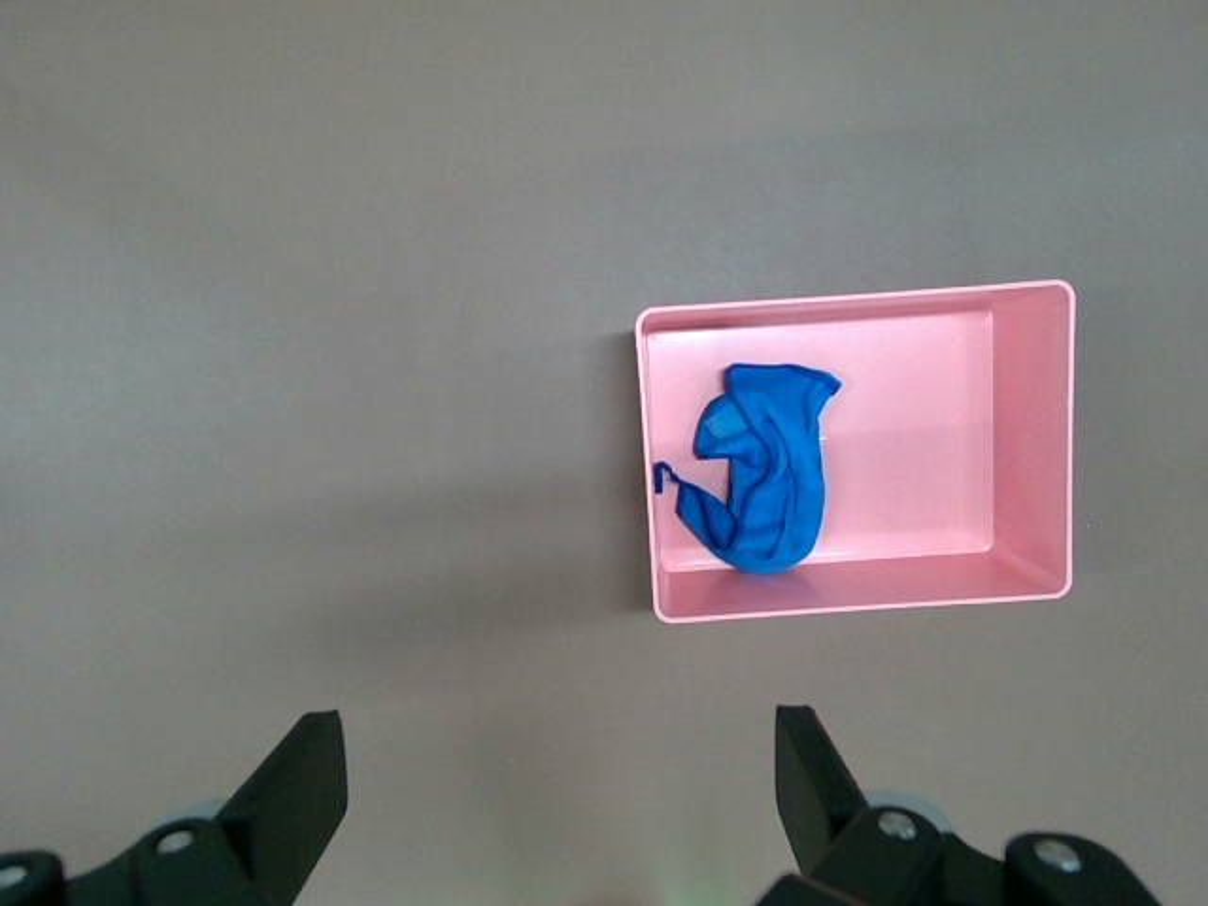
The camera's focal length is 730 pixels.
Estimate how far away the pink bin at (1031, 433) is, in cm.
56.9
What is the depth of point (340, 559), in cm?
66.8
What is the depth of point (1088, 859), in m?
0.09
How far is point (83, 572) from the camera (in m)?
0.68
